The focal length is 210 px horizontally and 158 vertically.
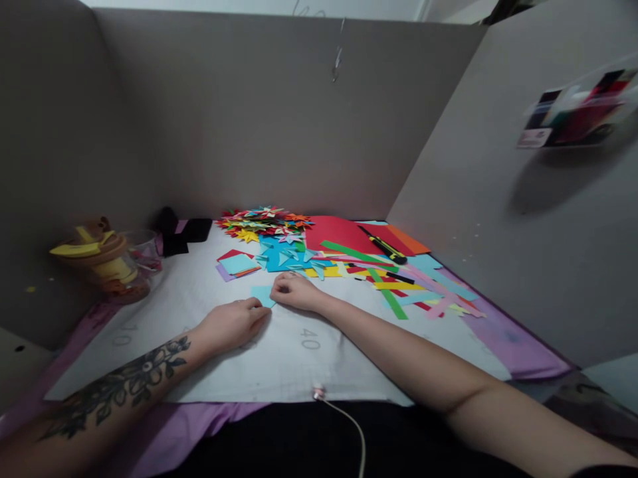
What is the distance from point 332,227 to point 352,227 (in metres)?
0.069

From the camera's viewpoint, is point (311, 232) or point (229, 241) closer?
point (229, 241)

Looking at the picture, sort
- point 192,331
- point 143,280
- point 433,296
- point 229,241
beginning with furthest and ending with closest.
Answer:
point 229,241, point 433,296, point 143,280, point 192,331

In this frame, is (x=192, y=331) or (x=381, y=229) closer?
(x=192, y=331)

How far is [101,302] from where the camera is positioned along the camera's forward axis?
12.57 inches

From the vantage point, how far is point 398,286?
0.521 metres

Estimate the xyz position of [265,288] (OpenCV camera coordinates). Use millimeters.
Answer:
(-114, 140, 432)

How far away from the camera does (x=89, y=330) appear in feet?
0.885

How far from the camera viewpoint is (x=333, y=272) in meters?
0.519

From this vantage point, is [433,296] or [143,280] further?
[433,296]

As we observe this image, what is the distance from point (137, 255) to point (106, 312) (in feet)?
0.555

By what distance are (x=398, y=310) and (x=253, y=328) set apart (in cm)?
28.7

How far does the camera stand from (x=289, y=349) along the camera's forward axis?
0.322 m

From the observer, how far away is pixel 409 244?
701 millimetres

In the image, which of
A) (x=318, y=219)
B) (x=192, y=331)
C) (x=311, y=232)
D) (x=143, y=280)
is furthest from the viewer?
(x=318, y=219)

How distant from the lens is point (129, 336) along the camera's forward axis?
275mm

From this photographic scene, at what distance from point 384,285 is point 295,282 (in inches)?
8.54

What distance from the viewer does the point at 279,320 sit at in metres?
0.375

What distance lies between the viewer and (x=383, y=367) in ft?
1.061

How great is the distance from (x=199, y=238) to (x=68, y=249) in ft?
1.144

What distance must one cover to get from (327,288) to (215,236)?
385 mm

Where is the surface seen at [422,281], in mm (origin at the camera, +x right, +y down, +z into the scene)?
(232, 131, 557)

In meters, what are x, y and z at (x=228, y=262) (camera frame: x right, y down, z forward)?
(-0.224, 0.078, 0.485)
